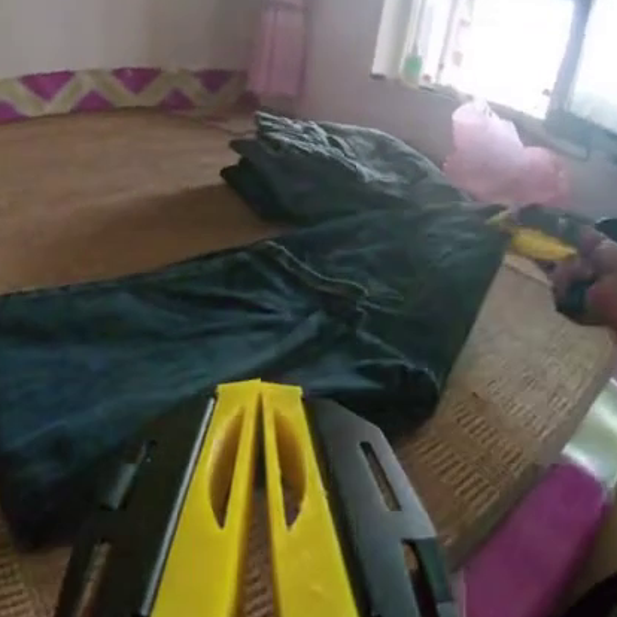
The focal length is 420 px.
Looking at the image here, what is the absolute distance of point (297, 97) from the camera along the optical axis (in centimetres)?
183.8

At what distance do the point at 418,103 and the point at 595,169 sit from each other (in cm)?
65.5

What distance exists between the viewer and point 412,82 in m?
1.492

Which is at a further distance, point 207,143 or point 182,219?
point 207,143

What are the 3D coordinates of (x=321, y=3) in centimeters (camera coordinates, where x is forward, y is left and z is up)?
(161.0, -8.0, 132.9)

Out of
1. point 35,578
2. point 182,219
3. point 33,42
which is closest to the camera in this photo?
point 35,578

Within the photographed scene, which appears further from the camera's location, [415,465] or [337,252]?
[337,252]

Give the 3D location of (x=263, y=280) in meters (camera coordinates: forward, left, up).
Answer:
(0.462, 0.049, 0.030)

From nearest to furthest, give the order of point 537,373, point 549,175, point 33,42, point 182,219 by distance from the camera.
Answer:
point 537,373, point 182,219, point 549,175, point 33,42

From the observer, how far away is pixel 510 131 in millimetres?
974

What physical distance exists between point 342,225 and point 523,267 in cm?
38.6

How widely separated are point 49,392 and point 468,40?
169.0cm

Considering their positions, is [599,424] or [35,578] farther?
[599,424]

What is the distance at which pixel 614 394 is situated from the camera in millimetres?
482

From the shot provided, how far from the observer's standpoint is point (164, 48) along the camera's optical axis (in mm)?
1715

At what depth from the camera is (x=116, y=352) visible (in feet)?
1.082

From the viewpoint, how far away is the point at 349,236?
0.615 metres

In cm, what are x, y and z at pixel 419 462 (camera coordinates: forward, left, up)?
(32.9, -9.4, -12.5)

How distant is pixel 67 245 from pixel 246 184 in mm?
345

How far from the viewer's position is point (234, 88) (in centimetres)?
200.9

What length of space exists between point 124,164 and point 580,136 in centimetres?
129.8

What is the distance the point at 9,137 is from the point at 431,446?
1478mm

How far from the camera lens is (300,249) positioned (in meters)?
0.562
